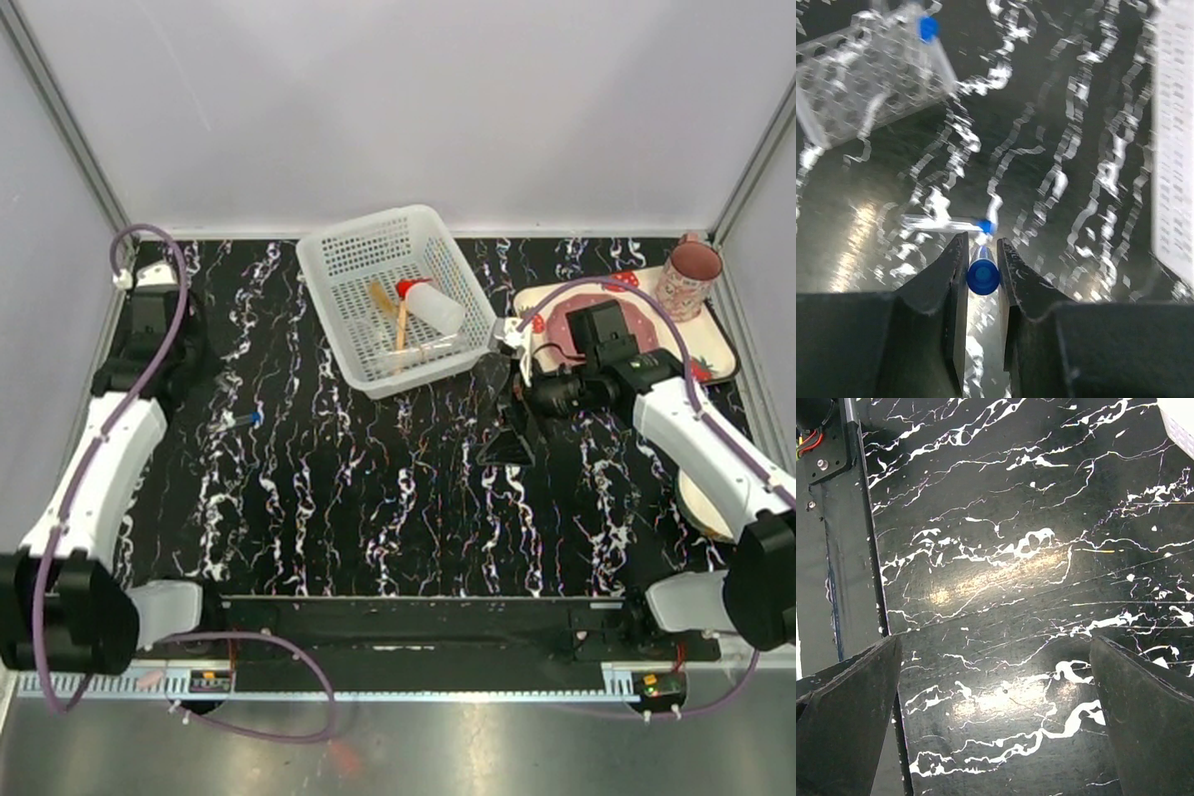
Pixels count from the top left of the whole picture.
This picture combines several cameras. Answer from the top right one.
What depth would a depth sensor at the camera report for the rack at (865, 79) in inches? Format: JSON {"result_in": 11.8}
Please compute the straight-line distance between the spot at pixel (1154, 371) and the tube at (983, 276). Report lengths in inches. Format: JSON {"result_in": 3.8}
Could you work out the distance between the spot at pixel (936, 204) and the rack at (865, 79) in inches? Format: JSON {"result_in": 5.3}
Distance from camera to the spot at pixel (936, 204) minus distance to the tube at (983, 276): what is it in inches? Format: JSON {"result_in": 7.5}
